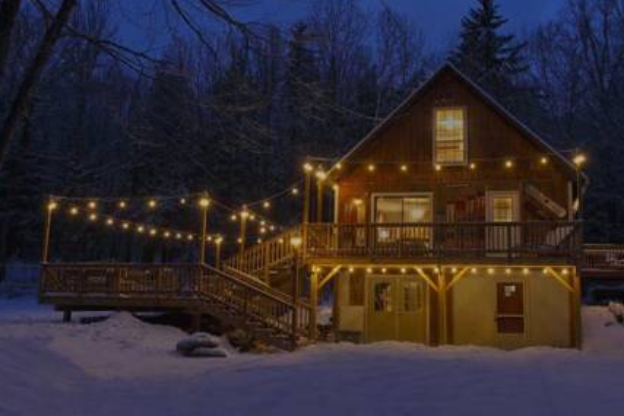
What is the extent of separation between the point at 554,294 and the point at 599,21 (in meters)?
24.7

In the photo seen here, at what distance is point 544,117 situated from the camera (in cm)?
3743

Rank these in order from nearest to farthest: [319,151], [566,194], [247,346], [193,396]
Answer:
1. [193,396]
2. [247,346]
3. [566,194]
4. [319,151]

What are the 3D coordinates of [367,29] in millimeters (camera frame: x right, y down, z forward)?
(3240, -10390, 35360)

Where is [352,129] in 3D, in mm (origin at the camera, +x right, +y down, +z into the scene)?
(2380, -4568, 35347)

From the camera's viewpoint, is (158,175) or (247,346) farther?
(158,175)

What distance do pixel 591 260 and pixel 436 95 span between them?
26.0ft

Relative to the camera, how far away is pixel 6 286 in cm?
3192

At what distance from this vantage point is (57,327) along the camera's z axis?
16956mm

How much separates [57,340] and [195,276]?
4.45 metres

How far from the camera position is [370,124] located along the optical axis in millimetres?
34826

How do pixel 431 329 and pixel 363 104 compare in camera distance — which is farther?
pixel 363 104

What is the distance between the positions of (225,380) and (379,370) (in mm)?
2843

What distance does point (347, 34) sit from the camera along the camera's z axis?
3543cm

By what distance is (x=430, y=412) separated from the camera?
7739mm

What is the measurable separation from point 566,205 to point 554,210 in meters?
0.60

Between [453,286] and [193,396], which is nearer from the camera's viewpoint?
[193,396]

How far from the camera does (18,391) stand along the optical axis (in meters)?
7.86

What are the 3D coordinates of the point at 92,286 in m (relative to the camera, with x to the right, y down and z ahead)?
(-6.60, 2.37, 19.29)

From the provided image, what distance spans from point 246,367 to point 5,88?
25634mm

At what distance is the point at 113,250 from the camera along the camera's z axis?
4053cm

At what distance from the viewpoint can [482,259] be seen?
16850 millimetres

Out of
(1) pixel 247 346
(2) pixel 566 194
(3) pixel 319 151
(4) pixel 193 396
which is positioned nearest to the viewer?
(4) pixel 193 396
